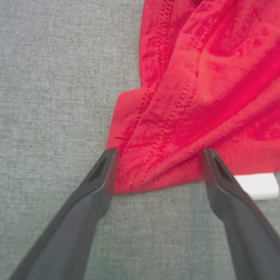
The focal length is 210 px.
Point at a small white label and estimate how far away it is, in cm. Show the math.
Pixel: (259, 186)
Opposite edges: (255, 173), (258, 201)
Size in the image = √((258 - 255)² + (201 - 173)²) = 28 px
Real size ≈ 1.4 cm
Distance = focal length × real size / size in the image = 210 × 1.4 / 28 = 10.5 cm
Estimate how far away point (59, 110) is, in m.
0.104
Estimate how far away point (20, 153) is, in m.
0.095
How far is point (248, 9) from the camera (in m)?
0.121
